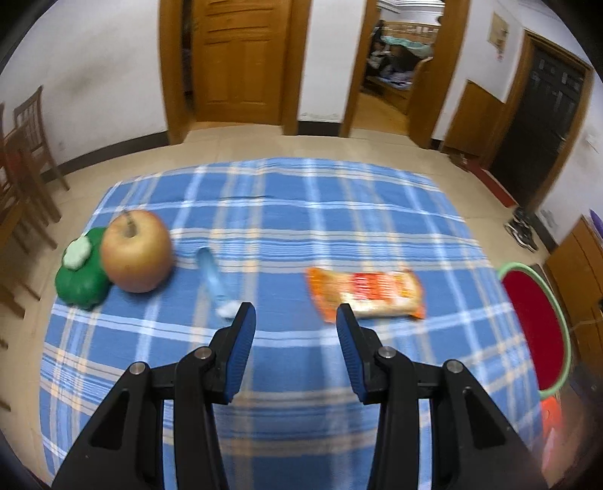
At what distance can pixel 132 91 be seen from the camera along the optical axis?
1001 millimetres

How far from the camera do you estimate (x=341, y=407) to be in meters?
0.135

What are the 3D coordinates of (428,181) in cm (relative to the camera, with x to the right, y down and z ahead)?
(22.3, -11.6, 34.0)

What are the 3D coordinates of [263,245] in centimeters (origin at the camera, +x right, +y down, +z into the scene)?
(-3.4, -0.4, 22.0)

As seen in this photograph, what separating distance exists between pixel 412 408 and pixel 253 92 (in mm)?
1996

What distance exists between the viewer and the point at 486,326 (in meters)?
0.181

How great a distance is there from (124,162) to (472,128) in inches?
126.61

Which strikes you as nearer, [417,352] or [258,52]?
[417,352]

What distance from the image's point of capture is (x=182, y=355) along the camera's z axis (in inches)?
5.75

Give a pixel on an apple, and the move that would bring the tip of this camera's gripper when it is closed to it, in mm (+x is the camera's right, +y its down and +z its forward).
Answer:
(136, 251), offset (-120, -33, 12)

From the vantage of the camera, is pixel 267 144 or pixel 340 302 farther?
pixel 267 144

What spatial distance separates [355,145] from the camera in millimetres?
1658

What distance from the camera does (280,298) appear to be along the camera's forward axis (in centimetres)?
18.8

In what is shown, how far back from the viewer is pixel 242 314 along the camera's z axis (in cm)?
10.6

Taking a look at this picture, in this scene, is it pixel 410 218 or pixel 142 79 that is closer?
pixel 410 218

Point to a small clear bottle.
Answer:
(215, 279)

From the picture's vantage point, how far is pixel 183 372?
0.062 meters

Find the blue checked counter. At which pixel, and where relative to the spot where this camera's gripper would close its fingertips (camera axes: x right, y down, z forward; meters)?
(286, 211), offset (-0.012, -0.076, 0.121)

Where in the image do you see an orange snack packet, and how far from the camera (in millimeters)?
[368, 294], 175 millimeters

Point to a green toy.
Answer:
(81, 271)

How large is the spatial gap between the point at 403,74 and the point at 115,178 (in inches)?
174.91

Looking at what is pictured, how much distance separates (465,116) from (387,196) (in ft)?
7.724
